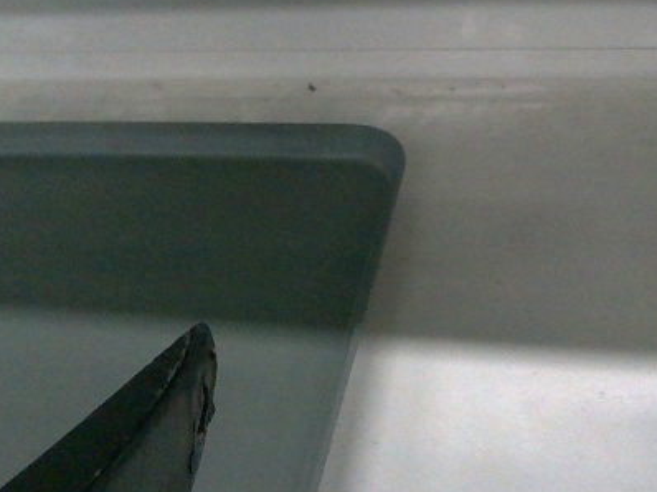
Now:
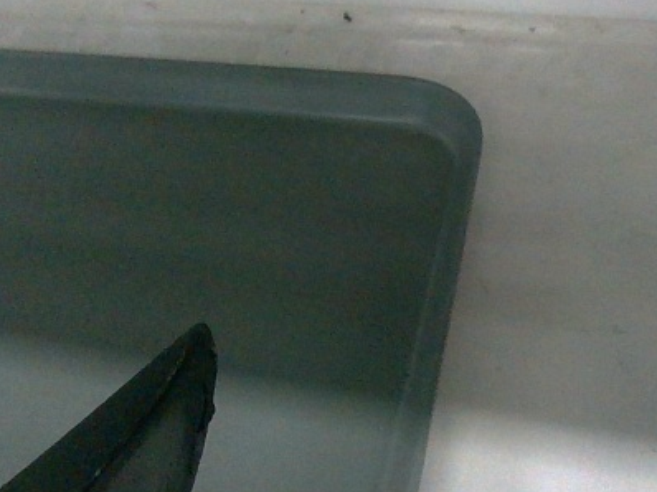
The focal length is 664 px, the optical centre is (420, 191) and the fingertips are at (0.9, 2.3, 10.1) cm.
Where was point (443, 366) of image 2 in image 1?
[369, 309]
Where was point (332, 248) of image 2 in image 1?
[290, 243]
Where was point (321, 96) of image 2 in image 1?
[288, 143]
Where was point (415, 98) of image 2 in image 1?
[358, 139]
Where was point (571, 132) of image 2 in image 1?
[475, 158]
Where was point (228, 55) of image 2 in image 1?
[217, 118]
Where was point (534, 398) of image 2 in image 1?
[437, 326]
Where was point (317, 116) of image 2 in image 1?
[285, 157]
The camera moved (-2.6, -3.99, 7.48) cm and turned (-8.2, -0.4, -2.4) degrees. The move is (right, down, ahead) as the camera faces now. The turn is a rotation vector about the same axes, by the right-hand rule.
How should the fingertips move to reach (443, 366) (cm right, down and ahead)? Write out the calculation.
In image 1: (369, 309)
Lens distortion: small
Corrected for the turn = (369, 309) rotated by (8.2, 0.4, 2.4) degrees = (372, 211)
Shift in y = 211 − 366 = -155 px
Pixels from centre = 211 − 191 = 20 px
Depth = (focal length × move down − pixels from centre × move ahead) / shift = (664 × (-3.99) − 20 × 7.48) / (-155) = (-2649.36 − 149.6) / (-155) = -2798.96 / (-155) = 18.1 cm
Right of the camera = (x − centre x) × depth / focal length = (443 − 420) × 18.1 / 664 = 0.6 cm
Down from the camera = (y − centre y) × depth / focal length = (366 − 191) × 18.1 / 664 = 4.8 cm
Offset = (right, down, depth) − fingertips = (0.6, 4.8, 18.1) − (0.9, 2.3, 10.1) = (-0.3, 2.5, 8.0) cm
Is that point where the fingertips would close? no
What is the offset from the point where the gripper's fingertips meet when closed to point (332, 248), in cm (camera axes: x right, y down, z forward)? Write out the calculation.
In image 1: (290, 243)
Lens distortion: small
Corrected for the turn = (290, 243) rotated by (8.2, 0.4, 2.4) degrees = (295, 142)
Shift in y = 142 − 248 = -106 px
Pixels from centre = 142 − 191 = -49 px
Depth = (focal length × move down − pixels from centre × move ahead) / shift = (664 × (-3.99) − (-49) × 7.48) / (-106) = (-2649.36 − (-366.52)) / (-106) = -2282.84 / (-106) = 21.5 cm
Right of the camera = (x − centre x) × depth / focal length = (332 − 420) × 21.5 / 664 = -2.8 cm
Down from the camera = (y − centre y) × depth / focal length = (248 − 191) × 21.5 / 664 = 1.8 cm
Offset = (right, down, depth) − fingertips = (-2.8, 1.8, 21.5) − (0.9, 2.3, 10.1) = (-3.7, -0.5, 11.4) cm
Is that point where the fingertips would close? no
